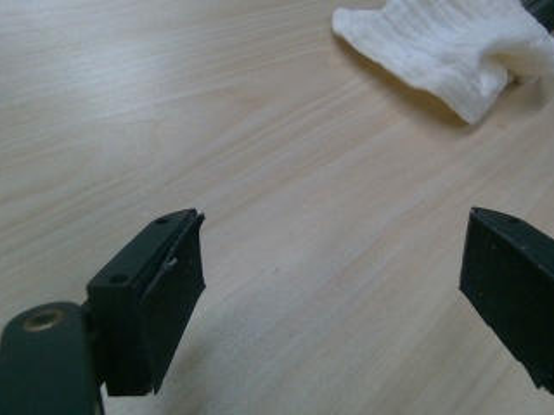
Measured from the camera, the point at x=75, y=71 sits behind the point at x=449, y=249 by 2.9 centimeters.
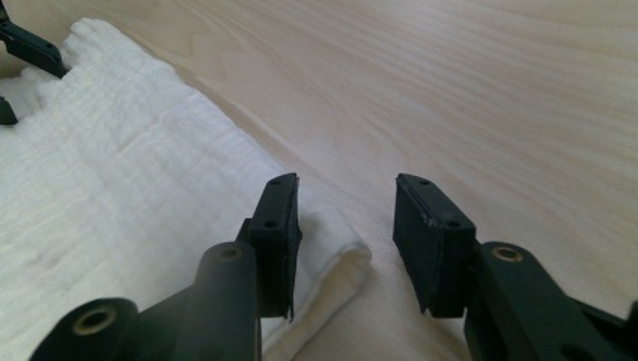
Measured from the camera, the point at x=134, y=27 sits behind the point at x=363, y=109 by 9.4 centimeters.
